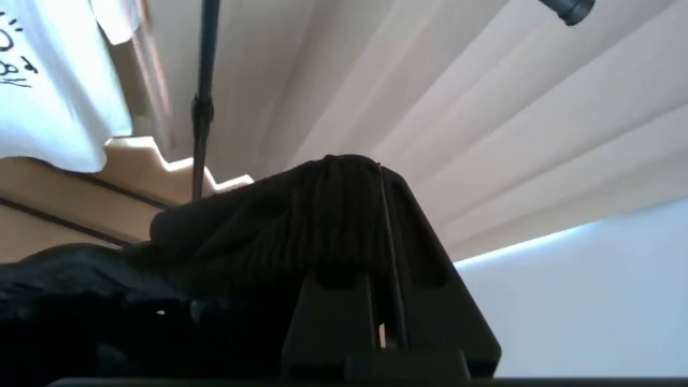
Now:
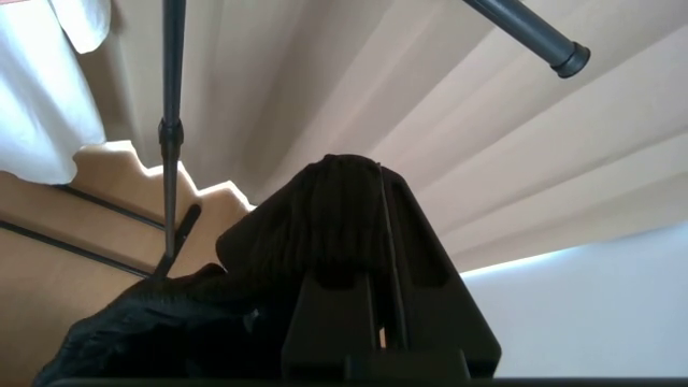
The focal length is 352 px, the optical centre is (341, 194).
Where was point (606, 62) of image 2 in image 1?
[612, 35]
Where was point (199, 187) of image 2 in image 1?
[217, 181]
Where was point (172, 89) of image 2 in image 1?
[205, 67]
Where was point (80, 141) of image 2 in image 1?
[109, 131]
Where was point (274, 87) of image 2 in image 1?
[291, 76]
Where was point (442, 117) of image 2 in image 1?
[453, 99]
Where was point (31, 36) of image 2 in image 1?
[71, 29]
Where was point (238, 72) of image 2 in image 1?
[256, 62]
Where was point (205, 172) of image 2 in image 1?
[224, 167]
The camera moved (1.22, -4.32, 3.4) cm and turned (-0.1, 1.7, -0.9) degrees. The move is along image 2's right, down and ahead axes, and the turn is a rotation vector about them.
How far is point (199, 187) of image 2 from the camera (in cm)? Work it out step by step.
In image 1: (217, 181)
Lens distortion: small
Corrected for the turn = (217, 181) rotated by (0.1, -1.7, 0.9) degrees = (205, 178)
Shift in y = 178 - 187 = -9 px, too small to triangulate
Depth ≈ 129.7 cm
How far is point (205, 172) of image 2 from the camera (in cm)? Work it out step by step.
In image 1: (224, 167)
Lens distortion: small
Corrected for the turn = (224, 167) rotated by (0.1, -1.7, 0.9) degrees = (213, 164)
Shift in x = 213 - 205 = 8 px, too small to triangulate
Depth ≈ 119.4 cm
